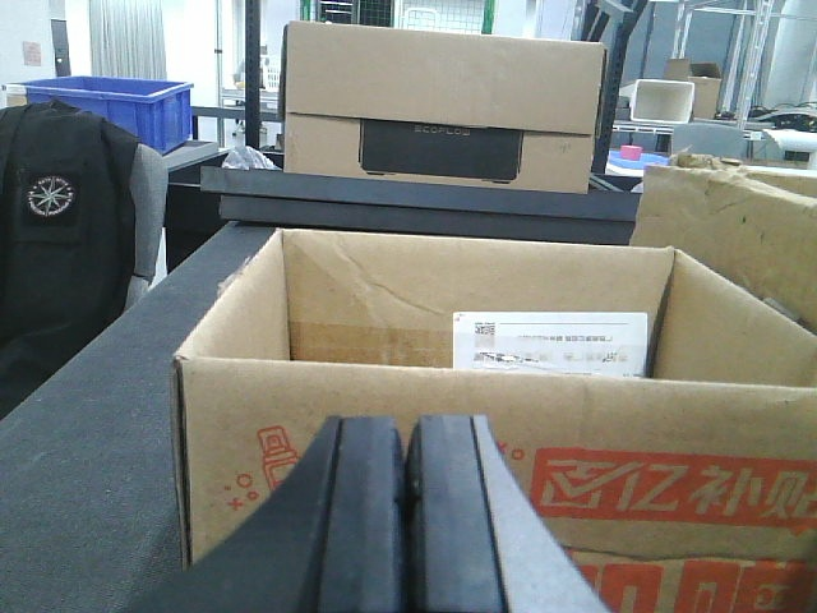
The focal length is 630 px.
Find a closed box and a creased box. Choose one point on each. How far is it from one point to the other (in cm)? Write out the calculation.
Closed box: at (441, 109), depth ≈ 91.8 cm
Creased box: at (729, 230), depth ≈ 38.3 cm
Offset in the image plane ≈ 25.5 cm
Depth offset = 91.8 - 38.3 = 53.5 cm
Straight-line distance = √(offset in the image plane² + depth offset²) = √(25.5² + 53.5²) = 59.3 cm
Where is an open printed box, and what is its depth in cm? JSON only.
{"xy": [421, 385], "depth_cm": 20.9}
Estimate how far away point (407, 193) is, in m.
0.91
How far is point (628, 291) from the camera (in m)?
0.38
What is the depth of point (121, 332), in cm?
57.9
